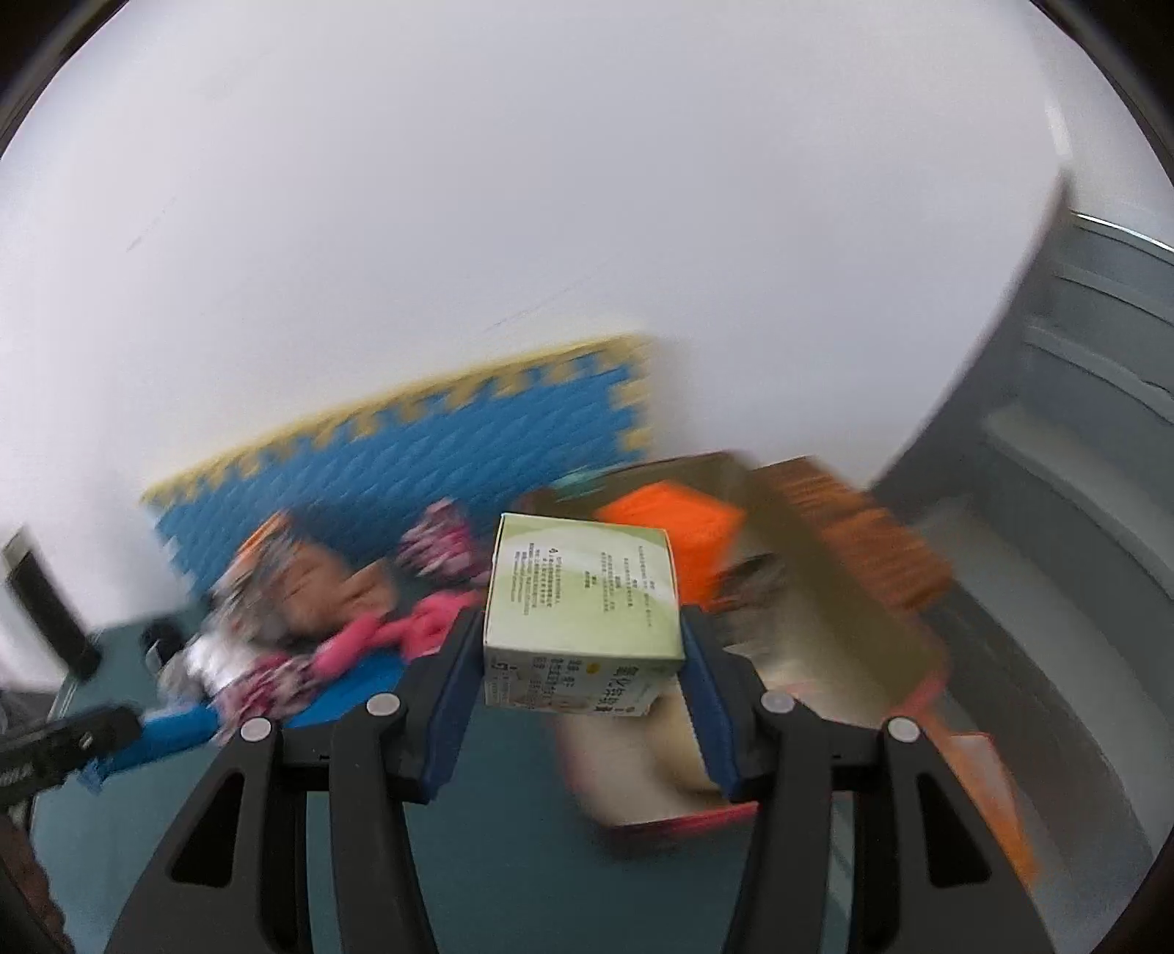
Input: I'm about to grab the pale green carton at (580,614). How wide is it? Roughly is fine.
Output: 5 cm
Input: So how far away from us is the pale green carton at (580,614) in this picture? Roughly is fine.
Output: Maybe 11 cm.
